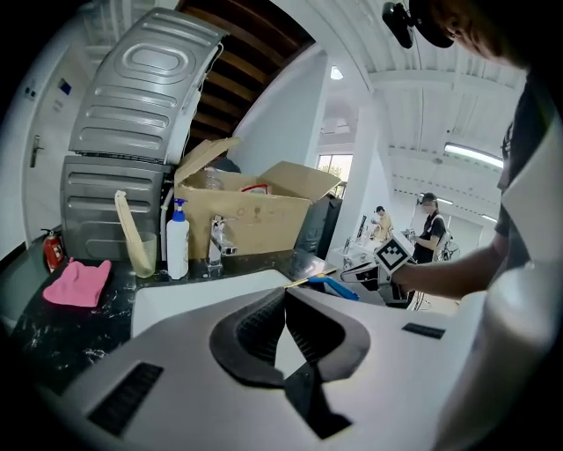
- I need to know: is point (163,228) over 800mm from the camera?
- no
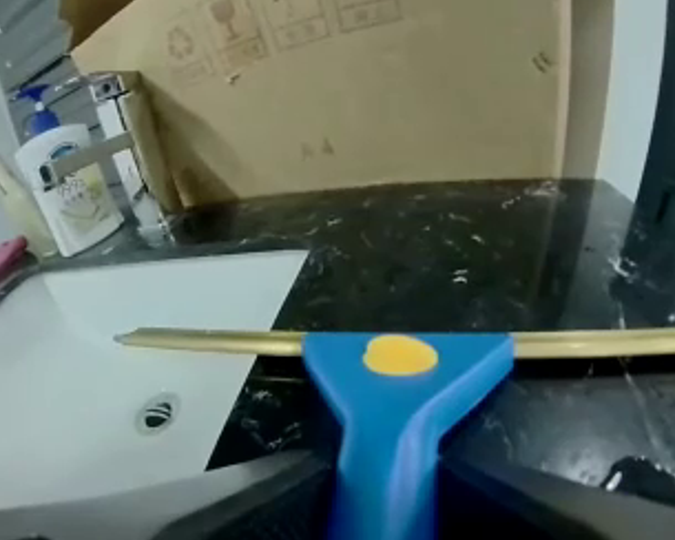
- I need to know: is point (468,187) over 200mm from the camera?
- yes
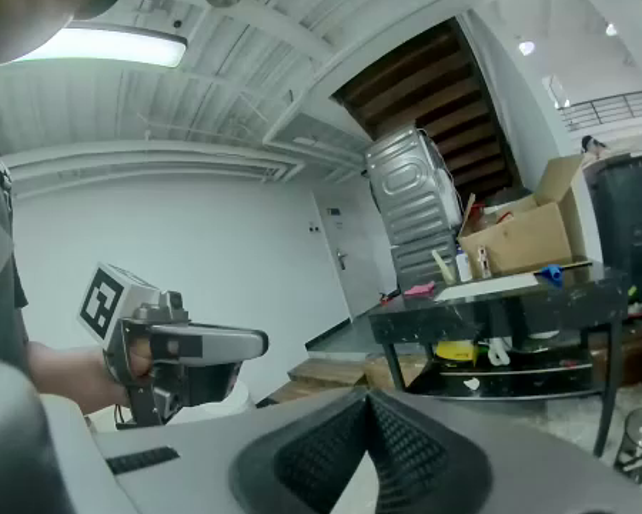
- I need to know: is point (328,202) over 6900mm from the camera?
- no
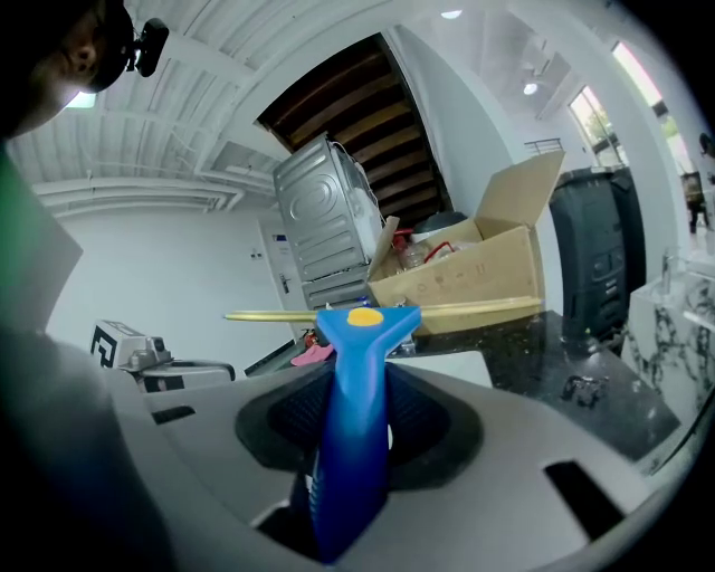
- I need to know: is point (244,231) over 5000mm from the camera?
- no
